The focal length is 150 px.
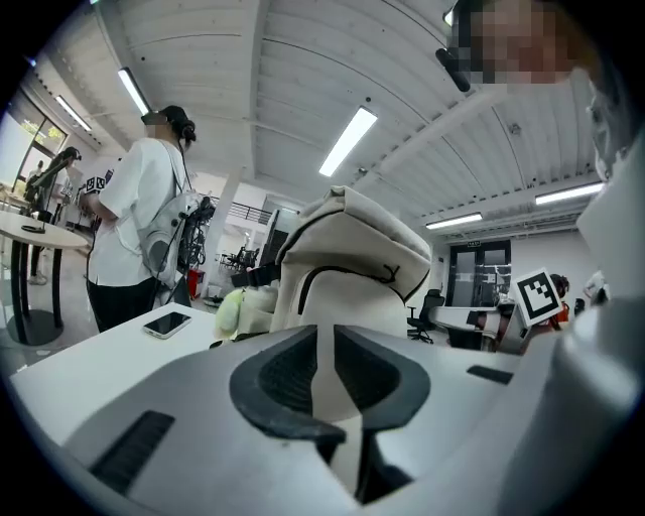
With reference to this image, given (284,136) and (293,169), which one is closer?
(284,136)

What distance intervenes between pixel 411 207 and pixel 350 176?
5.308 feet

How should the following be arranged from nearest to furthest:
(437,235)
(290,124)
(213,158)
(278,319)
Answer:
(278,319) < (290,124) < (213,158) < (437,235)

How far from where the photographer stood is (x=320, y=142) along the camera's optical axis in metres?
1.982

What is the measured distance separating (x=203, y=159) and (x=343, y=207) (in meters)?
4.054

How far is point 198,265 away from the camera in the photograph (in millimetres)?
2372

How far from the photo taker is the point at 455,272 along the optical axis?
3736 mm

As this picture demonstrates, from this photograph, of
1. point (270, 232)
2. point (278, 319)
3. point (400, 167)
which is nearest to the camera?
point (278, 319)

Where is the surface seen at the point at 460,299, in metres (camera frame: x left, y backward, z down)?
(-3.905, -3.411, 1.302)

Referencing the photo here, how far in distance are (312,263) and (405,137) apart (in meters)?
2.249

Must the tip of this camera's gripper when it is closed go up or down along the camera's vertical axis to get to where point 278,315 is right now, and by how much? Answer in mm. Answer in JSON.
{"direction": "down", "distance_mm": 40}

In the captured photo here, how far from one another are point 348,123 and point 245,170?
258.2 centimetres

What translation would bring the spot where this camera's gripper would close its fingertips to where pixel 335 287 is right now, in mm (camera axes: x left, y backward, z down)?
(-10, -129, 0)

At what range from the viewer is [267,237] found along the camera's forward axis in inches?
213.06

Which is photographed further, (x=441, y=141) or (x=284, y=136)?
(x=284, y=136)

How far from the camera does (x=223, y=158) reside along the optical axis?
248.6 centimetres

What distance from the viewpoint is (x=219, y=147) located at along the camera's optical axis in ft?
7.080

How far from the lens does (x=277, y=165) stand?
2696 millimetres

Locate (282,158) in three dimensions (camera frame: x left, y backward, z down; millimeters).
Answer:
(751, -2472, -1758)

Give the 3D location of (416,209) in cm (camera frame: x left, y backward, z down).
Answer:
(-214.0, -311.6, -104.9)

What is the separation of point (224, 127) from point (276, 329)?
2.972m

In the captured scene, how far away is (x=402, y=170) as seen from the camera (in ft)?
7.031

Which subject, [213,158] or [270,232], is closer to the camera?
[213,158]

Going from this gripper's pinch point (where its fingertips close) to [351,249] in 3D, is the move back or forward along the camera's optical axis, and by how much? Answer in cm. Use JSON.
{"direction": "forward", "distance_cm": 12.3}

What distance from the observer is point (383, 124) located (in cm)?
144.6

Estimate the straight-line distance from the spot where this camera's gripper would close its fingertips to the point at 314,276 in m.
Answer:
0.131

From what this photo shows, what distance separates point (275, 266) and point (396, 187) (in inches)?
121.45
